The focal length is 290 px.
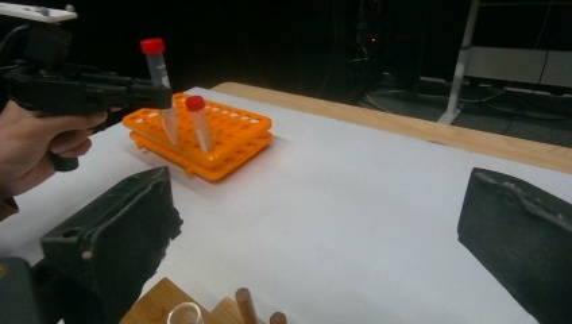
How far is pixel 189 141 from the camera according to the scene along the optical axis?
1.328 ft

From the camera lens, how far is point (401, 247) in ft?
0.92

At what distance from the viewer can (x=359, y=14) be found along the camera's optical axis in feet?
6.22

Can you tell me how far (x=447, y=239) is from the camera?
0.927 feet

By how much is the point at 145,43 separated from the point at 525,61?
5.491 feet

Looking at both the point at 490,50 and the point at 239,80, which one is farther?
the point at 239,80

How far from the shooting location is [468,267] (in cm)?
25.6

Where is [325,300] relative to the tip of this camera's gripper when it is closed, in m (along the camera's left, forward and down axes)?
(-0.025, 0.136, 0.111)

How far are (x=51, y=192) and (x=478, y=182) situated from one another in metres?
0.52

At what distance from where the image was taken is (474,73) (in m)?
1.50

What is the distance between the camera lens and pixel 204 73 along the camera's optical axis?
1533mm

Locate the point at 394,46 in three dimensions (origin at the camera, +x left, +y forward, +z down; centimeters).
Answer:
(-70.0, 187.4, -73.8)

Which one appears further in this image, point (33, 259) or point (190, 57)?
point (190, 57)

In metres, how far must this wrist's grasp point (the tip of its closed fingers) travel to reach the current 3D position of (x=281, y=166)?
0.30

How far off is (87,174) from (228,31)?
1.39 m

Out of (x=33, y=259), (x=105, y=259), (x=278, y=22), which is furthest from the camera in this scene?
(x=278, y=22)

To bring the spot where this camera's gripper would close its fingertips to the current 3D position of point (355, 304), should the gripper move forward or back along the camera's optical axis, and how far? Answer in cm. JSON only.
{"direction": "forward", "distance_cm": 13.0}

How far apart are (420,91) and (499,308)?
198.9 centimetres

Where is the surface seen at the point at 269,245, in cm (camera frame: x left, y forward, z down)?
(1.7, 30.2, 8.6)

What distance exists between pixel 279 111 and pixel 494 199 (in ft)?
1.62

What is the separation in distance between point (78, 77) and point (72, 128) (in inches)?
2.17

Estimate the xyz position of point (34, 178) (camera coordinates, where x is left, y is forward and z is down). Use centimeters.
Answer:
(25.9, 30.0, 1.8)

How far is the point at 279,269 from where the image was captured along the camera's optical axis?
277 millimetres

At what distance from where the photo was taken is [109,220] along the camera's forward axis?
62 mm

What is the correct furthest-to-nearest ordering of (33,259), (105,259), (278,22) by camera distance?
(278,22) → (33,259) → (105,259)

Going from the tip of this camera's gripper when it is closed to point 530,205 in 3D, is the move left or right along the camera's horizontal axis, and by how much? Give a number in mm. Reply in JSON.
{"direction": "right", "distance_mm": 46}

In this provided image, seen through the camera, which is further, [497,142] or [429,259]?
[497,142]
